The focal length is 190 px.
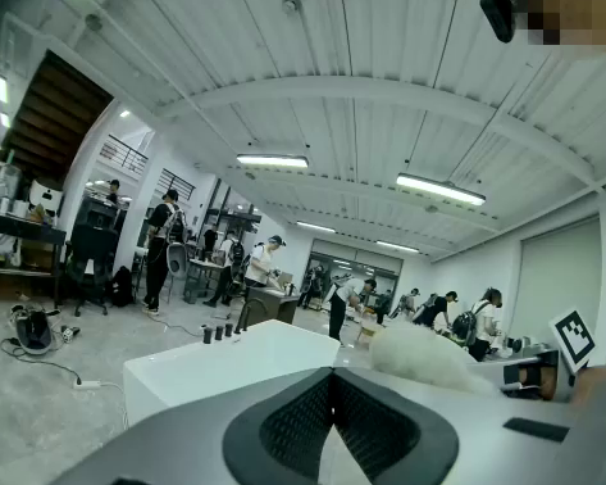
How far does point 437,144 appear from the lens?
185.7cm

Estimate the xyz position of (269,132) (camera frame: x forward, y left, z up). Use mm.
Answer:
(2719, 503, 1592)

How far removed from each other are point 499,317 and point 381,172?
3111 millimetres

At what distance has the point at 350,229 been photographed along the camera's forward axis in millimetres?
4800

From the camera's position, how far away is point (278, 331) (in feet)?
5.809

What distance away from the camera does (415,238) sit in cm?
439.5

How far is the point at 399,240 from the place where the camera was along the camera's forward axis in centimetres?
449.4

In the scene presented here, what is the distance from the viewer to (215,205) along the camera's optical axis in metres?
6.279

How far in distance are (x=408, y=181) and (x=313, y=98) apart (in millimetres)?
1466

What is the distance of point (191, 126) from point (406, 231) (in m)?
5.001

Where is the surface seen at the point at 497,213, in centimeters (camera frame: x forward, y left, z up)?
(235.1, -322.5, 63.6)

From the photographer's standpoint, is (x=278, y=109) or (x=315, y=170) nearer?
(x=278, y=109)

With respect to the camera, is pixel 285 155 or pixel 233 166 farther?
pixel 233 166

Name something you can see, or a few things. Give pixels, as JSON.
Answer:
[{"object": "tub", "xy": [219, 363]}]

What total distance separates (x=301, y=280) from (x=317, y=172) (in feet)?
8.911

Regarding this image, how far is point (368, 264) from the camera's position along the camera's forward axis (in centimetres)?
473.7

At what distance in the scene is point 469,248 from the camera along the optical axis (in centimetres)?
368.6

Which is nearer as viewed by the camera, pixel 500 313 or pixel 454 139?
pixel 454 139
